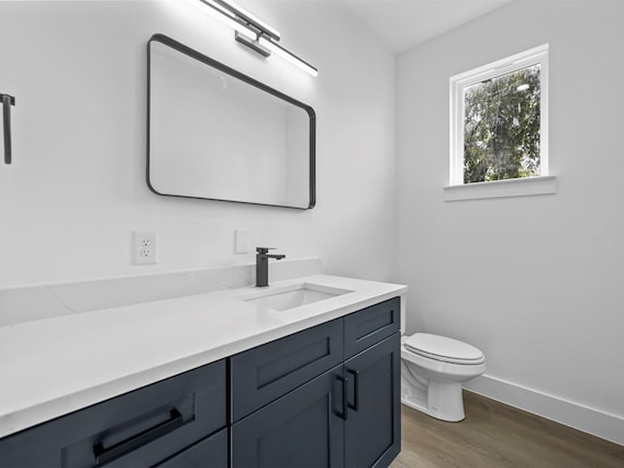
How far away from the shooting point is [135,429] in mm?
582

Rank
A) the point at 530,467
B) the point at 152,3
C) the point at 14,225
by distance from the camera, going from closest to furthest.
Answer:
the point at 14,225, the point at 152,3, the point at 530,467

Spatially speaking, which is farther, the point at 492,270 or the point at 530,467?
the point at 492,270

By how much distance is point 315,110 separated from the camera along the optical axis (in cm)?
179

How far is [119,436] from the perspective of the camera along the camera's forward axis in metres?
0.56

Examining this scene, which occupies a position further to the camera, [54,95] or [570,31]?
[570,31]

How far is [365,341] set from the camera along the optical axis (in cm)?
119

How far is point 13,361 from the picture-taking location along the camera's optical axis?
0.59 m

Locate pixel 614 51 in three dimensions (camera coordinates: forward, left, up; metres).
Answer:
(1.69, -1.61, 0.97)

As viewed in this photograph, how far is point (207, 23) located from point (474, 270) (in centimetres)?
212

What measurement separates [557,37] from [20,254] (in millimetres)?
2753

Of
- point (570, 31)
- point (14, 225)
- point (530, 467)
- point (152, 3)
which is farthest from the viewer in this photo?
point (570, 31)

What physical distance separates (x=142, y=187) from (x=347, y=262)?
129 cm

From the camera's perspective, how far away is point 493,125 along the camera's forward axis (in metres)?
2.18

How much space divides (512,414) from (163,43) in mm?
2644

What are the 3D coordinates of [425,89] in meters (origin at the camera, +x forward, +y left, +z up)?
(2.39, -0.87, 1.10)

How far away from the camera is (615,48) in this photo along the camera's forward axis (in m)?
1.69

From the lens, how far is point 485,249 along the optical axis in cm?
212

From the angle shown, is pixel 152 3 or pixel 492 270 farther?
pixel 492 270

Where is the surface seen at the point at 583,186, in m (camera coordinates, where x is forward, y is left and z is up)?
(1.77, -1.52, 0.27)

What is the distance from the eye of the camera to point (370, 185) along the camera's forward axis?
7.34ft

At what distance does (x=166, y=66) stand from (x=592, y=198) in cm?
222

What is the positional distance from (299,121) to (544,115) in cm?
152
